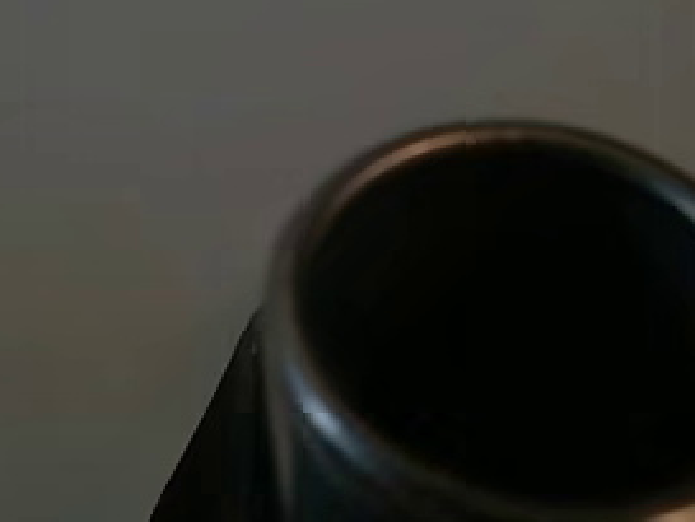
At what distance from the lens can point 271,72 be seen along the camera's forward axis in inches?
20.54

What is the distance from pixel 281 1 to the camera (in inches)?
19.52

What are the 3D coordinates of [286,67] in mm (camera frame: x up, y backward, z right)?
(100, -521, -31)

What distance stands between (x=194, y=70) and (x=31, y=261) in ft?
0.52

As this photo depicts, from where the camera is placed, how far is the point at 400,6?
508 millimetres

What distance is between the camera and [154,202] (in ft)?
1.86

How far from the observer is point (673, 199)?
0.07m

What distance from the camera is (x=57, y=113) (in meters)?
0.52

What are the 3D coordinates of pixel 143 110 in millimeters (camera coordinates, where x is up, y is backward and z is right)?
(79, -526, -106)

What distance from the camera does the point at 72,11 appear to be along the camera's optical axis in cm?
48.4

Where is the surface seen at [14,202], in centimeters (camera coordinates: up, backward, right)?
(3.2, -55.3, -18.4)

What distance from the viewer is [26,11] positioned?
0.48 metres

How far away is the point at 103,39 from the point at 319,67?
111mm

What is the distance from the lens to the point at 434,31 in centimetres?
51.9
